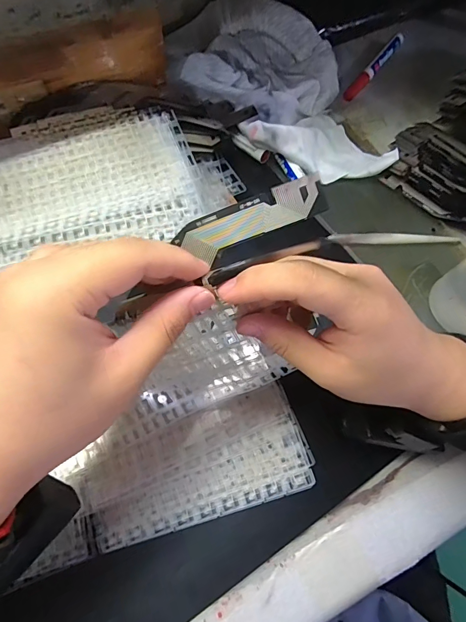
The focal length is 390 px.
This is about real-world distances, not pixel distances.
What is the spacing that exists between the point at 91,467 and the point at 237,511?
107mm

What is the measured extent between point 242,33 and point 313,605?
607mm

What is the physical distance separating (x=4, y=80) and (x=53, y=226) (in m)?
0.14

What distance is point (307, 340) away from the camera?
0.21 meters

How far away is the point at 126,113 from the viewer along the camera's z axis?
331 millimetres

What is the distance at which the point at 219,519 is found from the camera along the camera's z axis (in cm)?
26.6

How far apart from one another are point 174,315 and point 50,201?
18.7 cm

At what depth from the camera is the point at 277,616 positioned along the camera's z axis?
0.800 ft

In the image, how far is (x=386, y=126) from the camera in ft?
1.52

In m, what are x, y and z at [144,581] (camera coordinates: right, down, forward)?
(-0.057, 0.177, 0.251)

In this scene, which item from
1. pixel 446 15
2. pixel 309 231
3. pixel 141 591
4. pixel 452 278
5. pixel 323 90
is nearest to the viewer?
pixel 141 591

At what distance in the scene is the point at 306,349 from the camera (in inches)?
8.41

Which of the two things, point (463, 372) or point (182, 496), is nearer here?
point (463, 372)

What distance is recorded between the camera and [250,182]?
42.1 centimetres

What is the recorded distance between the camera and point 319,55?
43.9 cm

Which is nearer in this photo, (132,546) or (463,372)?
(463,372)

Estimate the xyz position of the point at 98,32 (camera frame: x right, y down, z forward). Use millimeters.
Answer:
(-115, -238, 328)

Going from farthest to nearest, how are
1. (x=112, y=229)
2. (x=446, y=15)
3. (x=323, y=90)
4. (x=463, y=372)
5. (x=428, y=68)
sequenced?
(x=446, y=15) > (x=428, y=68) > (x=323, y=90) > (x=112, y=229) > (x=463, y=372)

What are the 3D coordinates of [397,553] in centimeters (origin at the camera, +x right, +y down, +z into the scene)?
(11.3, 16.6, 26.4)

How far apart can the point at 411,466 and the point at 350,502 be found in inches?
2.17

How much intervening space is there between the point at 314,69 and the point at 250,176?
15.4 centimetres

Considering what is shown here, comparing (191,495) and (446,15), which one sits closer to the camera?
(191,495)

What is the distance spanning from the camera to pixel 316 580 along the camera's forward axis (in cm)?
25.4
